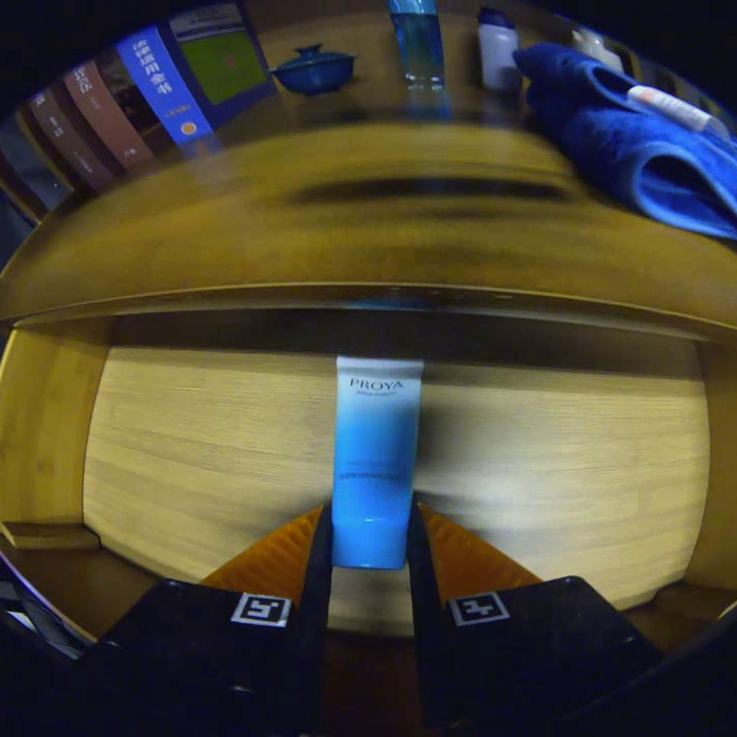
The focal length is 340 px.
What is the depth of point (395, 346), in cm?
19.8
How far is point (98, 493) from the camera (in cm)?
19.6
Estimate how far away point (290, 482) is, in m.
0.183
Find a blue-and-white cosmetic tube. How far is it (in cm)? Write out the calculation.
Pixel: (377, 428)
Edge pixels: (334, 461), (413, 465)
Size in pixels = √((413 - 334)² + (465 - 461)²) = 79 px
True size ≈ 3.1 cm
Depth = focal length × true size / size in pixels = 340 × 3.1 / 79 = 13.3 cm
